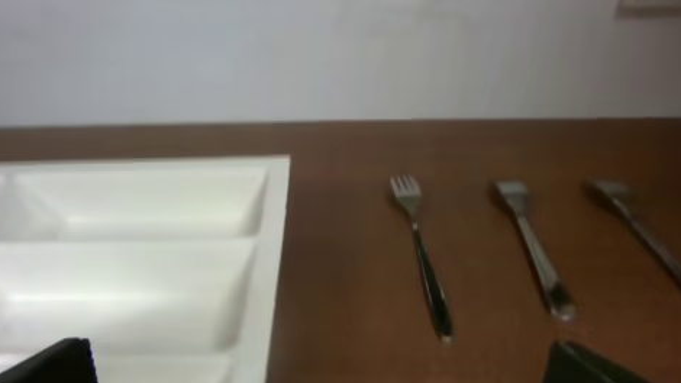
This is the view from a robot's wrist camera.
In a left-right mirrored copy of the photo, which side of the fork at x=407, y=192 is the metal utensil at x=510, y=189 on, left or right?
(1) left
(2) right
1

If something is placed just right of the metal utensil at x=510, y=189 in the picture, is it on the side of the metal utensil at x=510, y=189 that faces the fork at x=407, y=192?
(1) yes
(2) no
2

